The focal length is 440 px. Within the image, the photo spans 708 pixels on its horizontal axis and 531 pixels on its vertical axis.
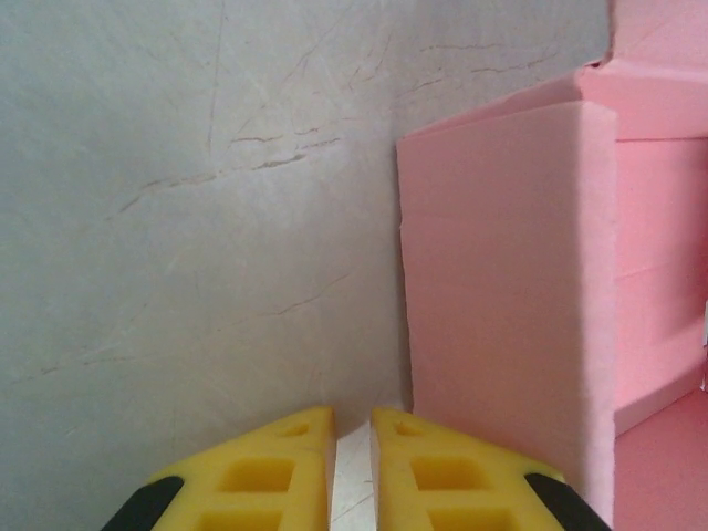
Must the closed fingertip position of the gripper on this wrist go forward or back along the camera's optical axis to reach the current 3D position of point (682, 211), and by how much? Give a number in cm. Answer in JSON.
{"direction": "forward", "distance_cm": 5.3}

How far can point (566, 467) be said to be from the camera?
0.06 meters

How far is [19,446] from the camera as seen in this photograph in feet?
0.22

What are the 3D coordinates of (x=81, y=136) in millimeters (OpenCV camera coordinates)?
(-39, -19, 62)

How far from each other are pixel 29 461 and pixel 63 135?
5.0 cm

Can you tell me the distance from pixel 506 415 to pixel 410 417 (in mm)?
18

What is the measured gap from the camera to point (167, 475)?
0.212 ft

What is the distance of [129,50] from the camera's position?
63mm

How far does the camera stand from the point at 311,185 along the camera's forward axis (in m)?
0.08

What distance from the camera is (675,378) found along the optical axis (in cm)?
15.8

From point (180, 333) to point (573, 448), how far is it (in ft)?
0.21

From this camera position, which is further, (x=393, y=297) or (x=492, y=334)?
(x=393, y=297)

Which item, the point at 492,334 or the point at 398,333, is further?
the point at 398,333

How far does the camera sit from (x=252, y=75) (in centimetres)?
7.3

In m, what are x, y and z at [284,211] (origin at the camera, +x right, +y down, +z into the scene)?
(-0.012, -0.010, 0.080)

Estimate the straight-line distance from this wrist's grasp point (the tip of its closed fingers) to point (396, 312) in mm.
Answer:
27

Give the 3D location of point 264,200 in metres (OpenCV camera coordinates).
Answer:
(-0.015, -0.012, 0.078)

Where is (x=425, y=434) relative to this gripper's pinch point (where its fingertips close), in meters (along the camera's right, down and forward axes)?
(0.013, -0.006, -0.017)

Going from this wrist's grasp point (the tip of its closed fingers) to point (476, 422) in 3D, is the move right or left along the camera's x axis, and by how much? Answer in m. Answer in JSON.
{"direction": "right", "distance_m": 0.023}

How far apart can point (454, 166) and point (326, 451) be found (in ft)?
0.17

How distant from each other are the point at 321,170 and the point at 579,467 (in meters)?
0.06

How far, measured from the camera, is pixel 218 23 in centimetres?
6.9

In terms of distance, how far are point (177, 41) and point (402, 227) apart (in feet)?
0.17

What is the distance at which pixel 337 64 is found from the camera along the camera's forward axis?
8.0cm

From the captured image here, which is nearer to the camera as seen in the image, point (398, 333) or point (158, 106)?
point (158, 106)
